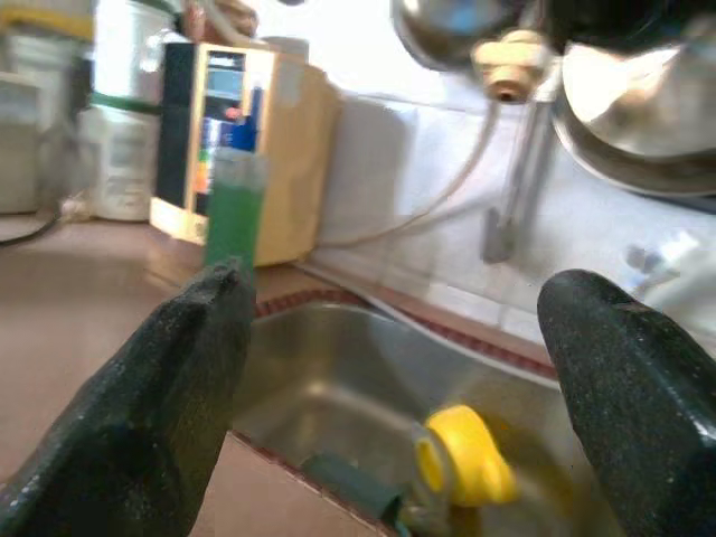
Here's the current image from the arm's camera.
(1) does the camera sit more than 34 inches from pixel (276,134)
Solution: no
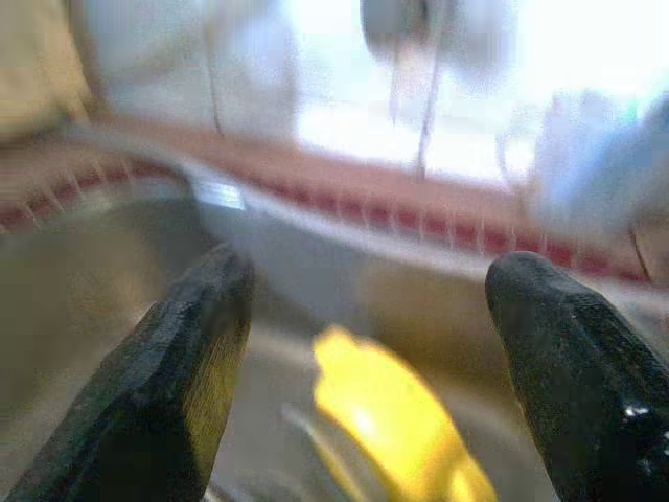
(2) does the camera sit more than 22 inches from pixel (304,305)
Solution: no
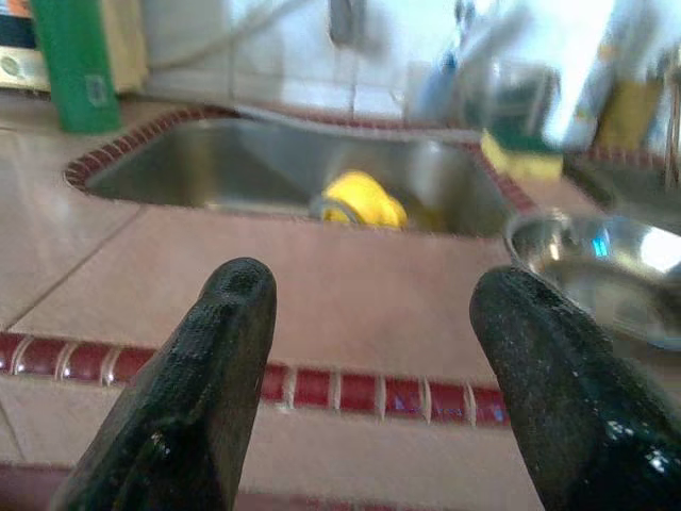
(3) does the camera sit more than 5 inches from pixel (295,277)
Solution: yes
